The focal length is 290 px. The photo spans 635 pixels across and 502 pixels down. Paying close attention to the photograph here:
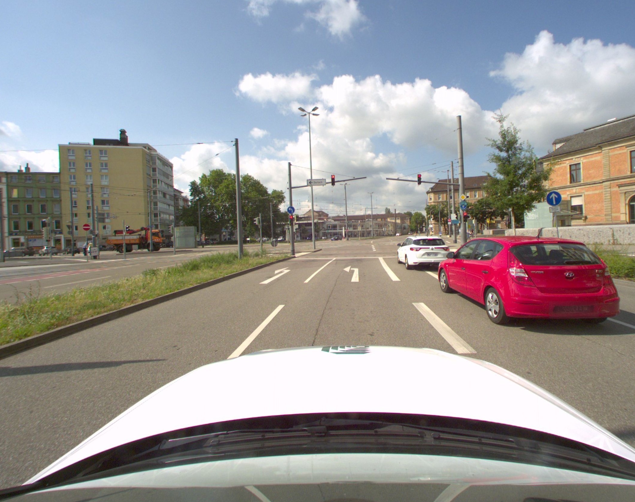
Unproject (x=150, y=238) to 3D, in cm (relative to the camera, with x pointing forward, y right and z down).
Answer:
(4565, -2457, -195)

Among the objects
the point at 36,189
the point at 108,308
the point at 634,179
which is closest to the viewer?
the point at 108,308

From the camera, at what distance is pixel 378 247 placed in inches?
1283

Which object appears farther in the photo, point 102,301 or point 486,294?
point 102,301

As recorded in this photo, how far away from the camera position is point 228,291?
831cm

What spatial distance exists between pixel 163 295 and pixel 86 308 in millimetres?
1431

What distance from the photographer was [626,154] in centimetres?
2901

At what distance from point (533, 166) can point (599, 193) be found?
30.0m

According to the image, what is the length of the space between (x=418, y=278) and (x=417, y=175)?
1489cm

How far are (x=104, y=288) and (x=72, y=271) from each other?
42.4ft

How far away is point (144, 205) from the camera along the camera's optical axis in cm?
6943

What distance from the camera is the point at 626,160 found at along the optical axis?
2904cm

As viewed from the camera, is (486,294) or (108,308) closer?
(486,294)

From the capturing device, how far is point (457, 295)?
6841 millimetres

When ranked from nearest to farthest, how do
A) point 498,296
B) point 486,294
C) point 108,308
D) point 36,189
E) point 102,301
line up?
point 498,296, point 486,294, point 108,308, point 102,301, point 36,189

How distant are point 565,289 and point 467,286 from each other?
1.91m

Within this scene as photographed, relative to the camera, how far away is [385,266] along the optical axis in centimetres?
1355

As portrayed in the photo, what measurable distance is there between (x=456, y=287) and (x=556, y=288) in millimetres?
2531

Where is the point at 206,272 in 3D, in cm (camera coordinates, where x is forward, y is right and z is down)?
(1226, -442, 85)

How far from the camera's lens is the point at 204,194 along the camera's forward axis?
8182 cm

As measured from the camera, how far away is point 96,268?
20124mm

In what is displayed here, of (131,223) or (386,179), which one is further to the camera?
(131,223)

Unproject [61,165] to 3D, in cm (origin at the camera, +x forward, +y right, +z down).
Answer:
(6581, -5380, -1802)
